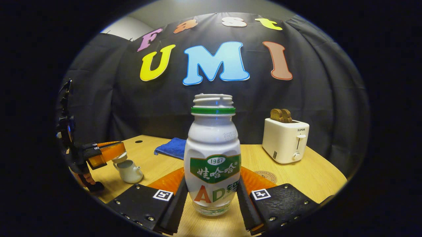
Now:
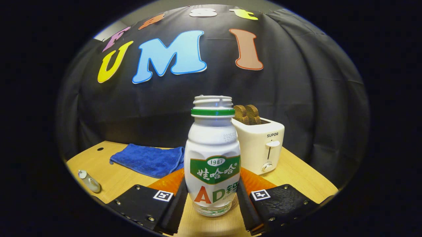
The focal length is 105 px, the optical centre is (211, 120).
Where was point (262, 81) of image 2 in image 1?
[292, 89]
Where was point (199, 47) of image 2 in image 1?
[242, 58]
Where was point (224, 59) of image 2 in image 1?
[261, 69]
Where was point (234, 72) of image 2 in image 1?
[271, 81]
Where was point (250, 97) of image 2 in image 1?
[283, 103]
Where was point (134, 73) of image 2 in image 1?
[184, 76]
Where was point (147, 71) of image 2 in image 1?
[198, 75]
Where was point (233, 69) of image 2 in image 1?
[269, 78]
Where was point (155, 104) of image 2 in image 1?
hidden
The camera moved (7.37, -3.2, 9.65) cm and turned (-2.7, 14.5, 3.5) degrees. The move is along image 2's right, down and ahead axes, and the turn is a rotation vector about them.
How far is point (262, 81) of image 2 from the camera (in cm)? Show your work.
In image 1: (292, 89)
Lens distortion: too large to triangulate
Depth ≈ 41.4 cm
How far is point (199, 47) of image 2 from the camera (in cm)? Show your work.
In image 1: (242, 58)
Lens distortion: too large to triangulate
Depth ≈ 35.9 cm
